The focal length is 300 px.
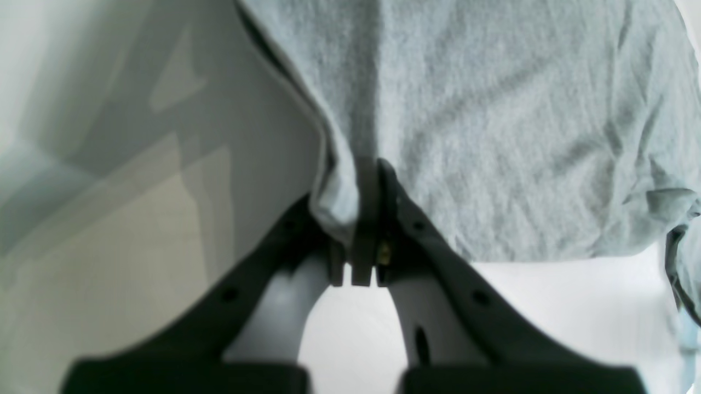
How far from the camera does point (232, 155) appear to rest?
0.355 feet

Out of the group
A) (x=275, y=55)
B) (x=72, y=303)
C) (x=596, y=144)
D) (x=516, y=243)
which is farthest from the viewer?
(x=596, y=144)

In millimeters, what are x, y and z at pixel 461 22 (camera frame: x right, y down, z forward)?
(60, -101, 168)

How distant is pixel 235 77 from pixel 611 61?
29.7 centimetres

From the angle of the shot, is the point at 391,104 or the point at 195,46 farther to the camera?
the point at 391,104

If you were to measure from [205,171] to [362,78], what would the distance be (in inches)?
3.07

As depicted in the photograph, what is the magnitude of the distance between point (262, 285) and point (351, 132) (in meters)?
0.084

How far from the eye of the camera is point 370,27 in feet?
0.454

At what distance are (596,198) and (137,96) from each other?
0.270 meters

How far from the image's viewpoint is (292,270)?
0.078 meters

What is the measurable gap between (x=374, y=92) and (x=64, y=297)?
0.433 ft

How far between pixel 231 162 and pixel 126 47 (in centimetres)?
5.0

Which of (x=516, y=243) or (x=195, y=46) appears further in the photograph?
(x=516, y=243)

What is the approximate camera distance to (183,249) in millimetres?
100

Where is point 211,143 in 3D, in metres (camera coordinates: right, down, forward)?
(-0.052, -0.020, 0.106)

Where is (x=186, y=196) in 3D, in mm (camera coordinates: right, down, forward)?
(-58, -1, 101)

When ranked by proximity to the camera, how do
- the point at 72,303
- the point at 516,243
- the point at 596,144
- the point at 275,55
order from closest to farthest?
the point at 72,303, the point at 275,55, the point at 516,243, the point at 596,144

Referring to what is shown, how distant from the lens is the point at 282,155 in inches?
4.56

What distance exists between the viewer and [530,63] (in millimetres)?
194

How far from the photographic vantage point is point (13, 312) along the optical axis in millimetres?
81

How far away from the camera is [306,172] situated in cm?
12.0

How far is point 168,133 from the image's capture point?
0.101 metres

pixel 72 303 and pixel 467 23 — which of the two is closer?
pixel 72 303
